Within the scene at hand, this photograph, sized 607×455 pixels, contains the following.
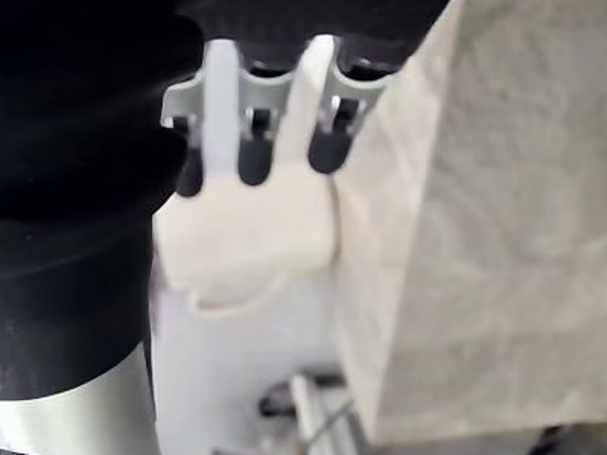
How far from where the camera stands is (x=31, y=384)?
56 mm

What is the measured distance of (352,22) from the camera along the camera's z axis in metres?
0.08

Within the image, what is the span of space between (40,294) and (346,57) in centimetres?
8.3

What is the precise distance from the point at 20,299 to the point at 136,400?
2.8cm

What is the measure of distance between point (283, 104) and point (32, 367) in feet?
0.37

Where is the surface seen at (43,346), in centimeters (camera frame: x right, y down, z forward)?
(-3.3, 1.5, 5.4)

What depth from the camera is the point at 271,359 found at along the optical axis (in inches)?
38.89

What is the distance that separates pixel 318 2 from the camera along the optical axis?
0.08 meters

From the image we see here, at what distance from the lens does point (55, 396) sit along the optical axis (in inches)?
2.28

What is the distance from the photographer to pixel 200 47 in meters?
0.06

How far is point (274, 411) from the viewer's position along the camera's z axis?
3.181 ft

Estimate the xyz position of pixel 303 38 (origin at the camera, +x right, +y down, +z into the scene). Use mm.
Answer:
(0, -34, 87)

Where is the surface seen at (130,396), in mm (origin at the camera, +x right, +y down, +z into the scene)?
(-27, 27, 68)

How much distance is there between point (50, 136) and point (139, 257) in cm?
2.3

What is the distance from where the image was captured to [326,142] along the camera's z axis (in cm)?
15.5

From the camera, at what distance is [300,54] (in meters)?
0.12

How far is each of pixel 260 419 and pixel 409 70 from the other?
1.11 m

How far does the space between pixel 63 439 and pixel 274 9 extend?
0.244ft
